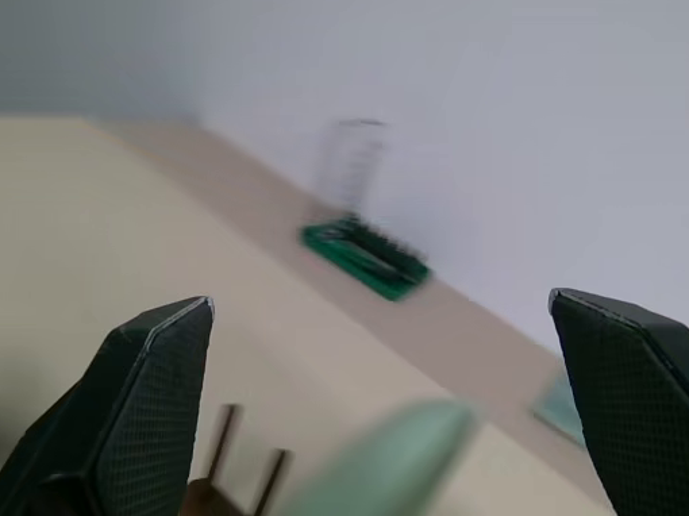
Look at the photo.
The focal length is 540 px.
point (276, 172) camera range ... 830mm
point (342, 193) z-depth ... 750mm
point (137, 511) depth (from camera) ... 65mm
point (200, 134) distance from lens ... 894mm
